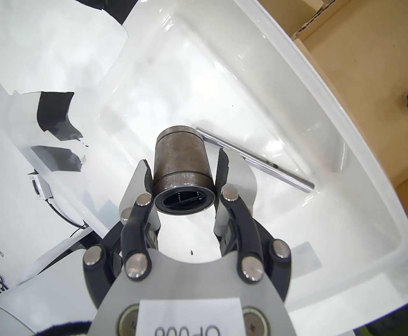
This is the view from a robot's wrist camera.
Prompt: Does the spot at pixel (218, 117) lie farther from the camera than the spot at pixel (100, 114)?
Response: No

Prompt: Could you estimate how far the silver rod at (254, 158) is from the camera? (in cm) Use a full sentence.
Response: The distance between the lens and the silver rod at (254, 158) is 17.5 cm.

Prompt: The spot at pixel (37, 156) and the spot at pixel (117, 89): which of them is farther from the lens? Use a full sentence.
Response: Comparing how far the spot at pixel (37, 156) and the spot at pixel (117, 89) are from the camera, the farther is the spot at pixel (117, 89).

